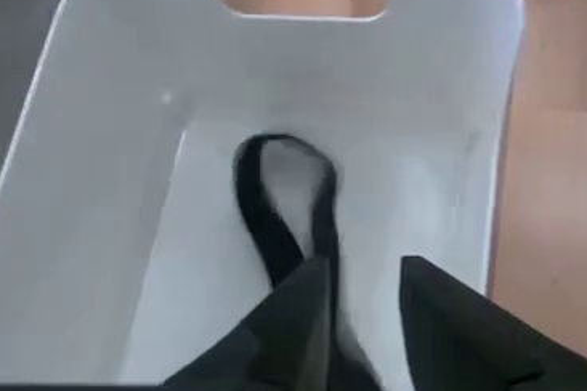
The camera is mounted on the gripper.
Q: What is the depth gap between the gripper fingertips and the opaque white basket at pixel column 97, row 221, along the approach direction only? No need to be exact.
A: 7 centimetres.
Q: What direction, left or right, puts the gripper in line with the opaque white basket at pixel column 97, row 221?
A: Left.
